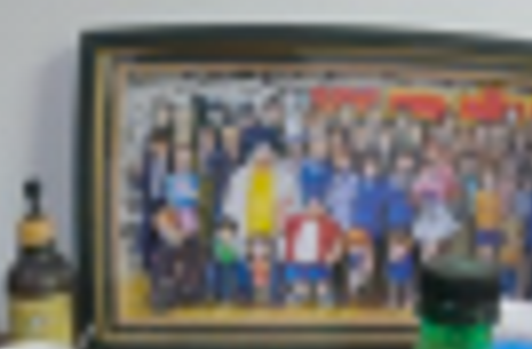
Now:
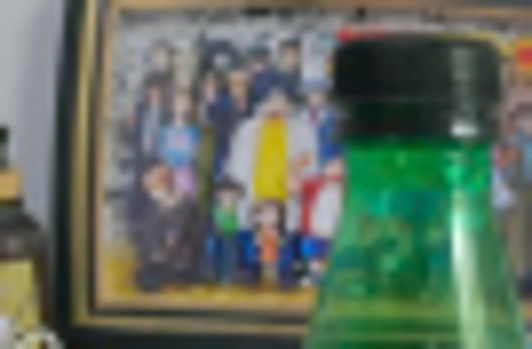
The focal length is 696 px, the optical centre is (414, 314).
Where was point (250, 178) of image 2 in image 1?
[243, 216]
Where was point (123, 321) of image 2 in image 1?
[139, 336]
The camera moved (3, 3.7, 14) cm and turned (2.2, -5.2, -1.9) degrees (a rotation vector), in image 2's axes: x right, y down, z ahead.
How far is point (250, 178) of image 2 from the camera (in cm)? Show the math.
Match in image 1: (243, 216)
Lens distortion: small
Corrected for the turn = (243, 216) rotated by (-2.2, 5.2, 1.9) degrees = (312, 240)
Shift in x = 312 - 250 = 62 px
Pixels from centre = 312 - 414 = -102 px
Depth = (focal length * move right - pixels from centre * move ahead) / shift = (696 * 3 - (-102) * 14) / 62 = (2088 - (-1428)) / 62 = 3516 / 62 = 56.7 cm
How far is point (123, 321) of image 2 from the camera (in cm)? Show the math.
Match in image 1: (139, 336)
Lens distortion: too large to triangulate
Estimated depth ~ 57.1 cm
